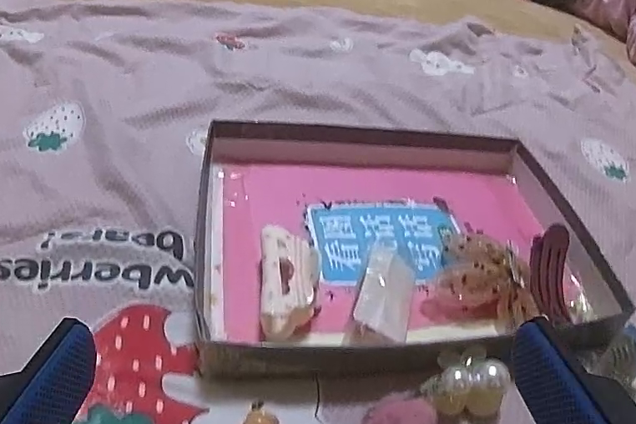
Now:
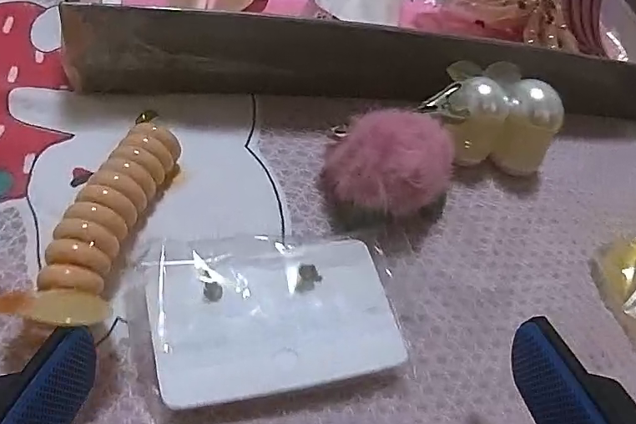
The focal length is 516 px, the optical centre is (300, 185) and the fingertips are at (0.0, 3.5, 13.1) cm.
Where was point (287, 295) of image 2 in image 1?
out of view
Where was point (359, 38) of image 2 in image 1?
[382, 352]
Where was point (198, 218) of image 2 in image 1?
out of view
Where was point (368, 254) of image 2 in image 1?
out of view
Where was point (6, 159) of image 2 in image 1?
out of view
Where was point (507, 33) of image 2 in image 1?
[485, 310]
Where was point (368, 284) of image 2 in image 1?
out of view
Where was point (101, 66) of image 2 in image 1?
[225, 371]
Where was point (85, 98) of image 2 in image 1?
[211, 383]
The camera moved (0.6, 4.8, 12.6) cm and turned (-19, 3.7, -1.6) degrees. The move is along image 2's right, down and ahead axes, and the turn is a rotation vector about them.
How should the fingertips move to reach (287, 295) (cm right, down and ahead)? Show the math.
Same point in image 1: out of view, so can't triangulate
Depth by eye ≈ 13.5 cm
Right of the camera = (x - centre x) × depth / focal length = (287 - 300) × 13.5 / 516 = -0.3 cm
Down from the camera = (y - centre y) × depth / focal length = (295 - 185) × 13.5 / 516 = 2.9 cm
From the fingertips = (right, down, depth) - fingertips = (-0.3, 2.9, 13.5) - (0.0, 3.5, 13.1) = (-0.3, -0.6, 0.4) cm
Would closing now pinch that exact spot? maybe
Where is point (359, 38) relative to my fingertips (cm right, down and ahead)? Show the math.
Same point in image 1: (382, 352)
Lens distortion: too large to triangulate
Depth by eye ≈ 16.6 cm
Right of the camera ≈ 2.0 cm
Down from the camera ≈ -4.9 cm
From the fingertips = (right, down, depth) - fingertips = (2.0, -4.9, 16.6) - (0.0, 3.5, 13.1) = (2.0, -8.4, 3.5) cm
Would closing now pinch that exact spot? no
